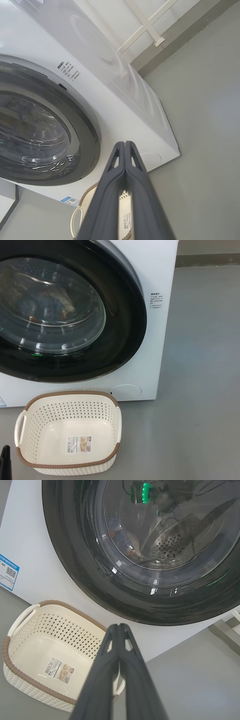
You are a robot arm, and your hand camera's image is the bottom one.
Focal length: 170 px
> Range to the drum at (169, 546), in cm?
It's roughly 36.9 cm from the lens.
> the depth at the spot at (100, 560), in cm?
It's roughly 37.7 cm from the lens.
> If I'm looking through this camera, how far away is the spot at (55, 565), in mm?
The spot at (55, 565) sits about 422 mm away.
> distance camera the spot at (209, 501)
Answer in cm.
30.0 cm from the camera.
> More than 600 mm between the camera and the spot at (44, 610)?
nope
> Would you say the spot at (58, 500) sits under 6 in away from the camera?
nope
